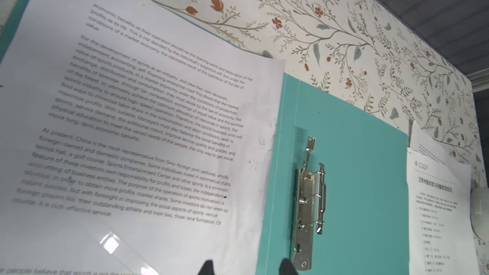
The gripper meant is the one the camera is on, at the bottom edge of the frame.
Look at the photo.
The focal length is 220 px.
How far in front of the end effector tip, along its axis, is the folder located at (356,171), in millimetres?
Around 191 millimetres
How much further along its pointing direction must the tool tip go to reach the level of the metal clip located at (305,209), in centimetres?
Around 12.5 centimetres
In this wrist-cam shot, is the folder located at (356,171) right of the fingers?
Yep
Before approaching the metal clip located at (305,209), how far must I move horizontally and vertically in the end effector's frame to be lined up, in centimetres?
Right by 6.8 centimetres; down by 7.8 centimetres
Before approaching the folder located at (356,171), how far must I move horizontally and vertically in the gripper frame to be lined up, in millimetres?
Right by 153 millimetres; down by 75 millimetres
